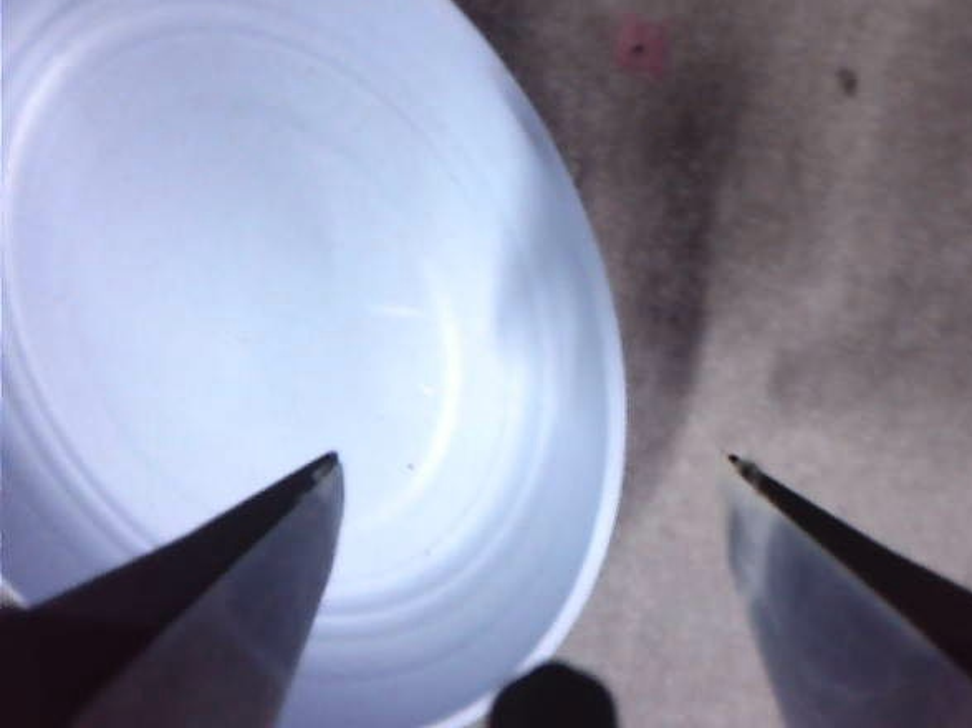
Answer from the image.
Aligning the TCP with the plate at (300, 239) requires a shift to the left.
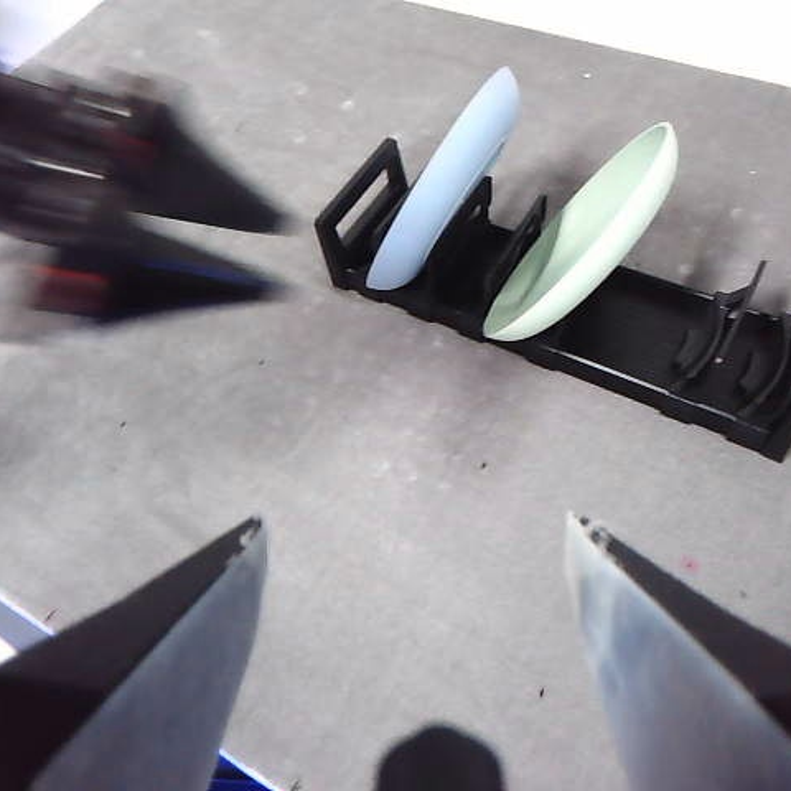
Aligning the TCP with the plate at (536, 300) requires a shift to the right.
